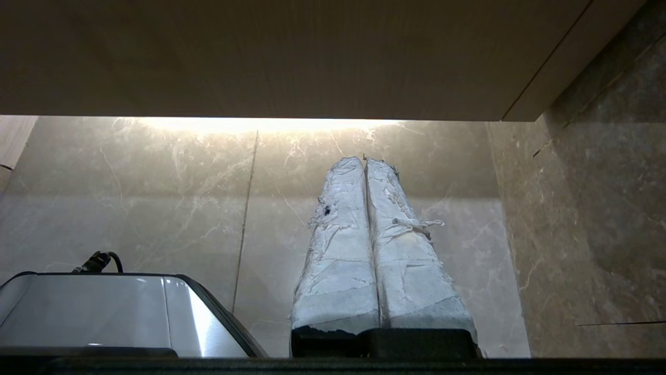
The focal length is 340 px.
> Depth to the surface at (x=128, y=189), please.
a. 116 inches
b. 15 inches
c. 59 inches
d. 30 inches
d. 30 inches
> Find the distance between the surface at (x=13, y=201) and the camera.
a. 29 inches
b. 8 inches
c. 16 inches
a. 29 inches
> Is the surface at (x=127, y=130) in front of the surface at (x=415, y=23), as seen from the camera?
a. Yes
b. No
b. No
